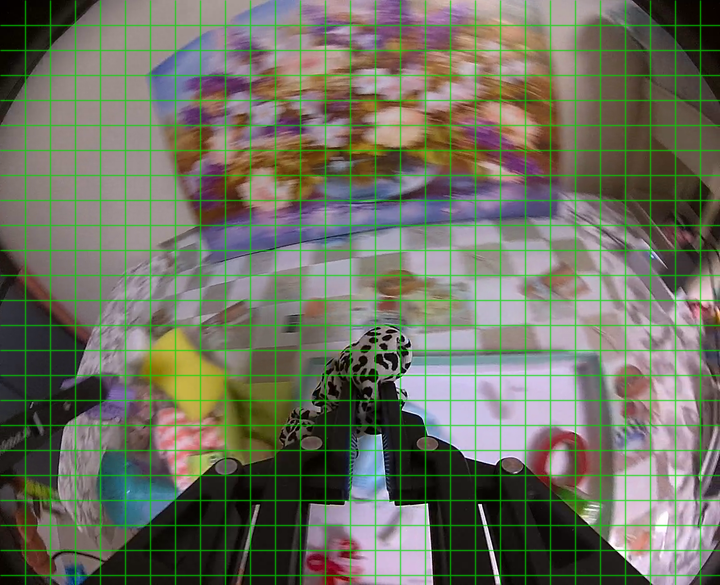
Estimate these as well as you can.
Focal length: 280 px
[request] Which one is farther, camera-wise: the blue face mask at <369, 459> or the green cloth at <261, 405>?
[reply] The green cloth
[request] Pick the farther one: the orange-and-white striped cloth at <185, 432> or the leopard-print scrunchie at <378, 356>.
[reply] The orange-and-white striped cloth
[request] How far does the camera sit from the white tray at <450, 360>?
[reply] 23.8 cm
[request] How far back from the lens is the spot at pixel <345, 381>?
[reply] 12.3 cm
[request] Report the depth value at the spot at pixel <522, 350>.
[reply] 24.8 cm
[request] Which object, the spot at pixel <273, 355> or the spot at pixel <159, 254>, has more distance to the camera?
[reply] The spot at pixel <159, 254>
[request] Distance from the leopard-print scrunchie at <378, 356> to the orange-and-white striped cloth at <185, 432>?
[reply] 26.9 cm
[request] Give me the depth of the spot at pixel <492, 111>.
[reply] 25.4 cm
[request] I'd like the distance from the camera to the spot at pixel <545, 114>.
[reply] 23.7 cm
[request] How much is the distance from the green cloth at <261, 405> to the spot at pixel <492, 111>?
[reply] 43.7 cm
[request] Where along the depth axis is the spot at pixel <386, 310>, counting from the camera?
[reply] 31.0 cm
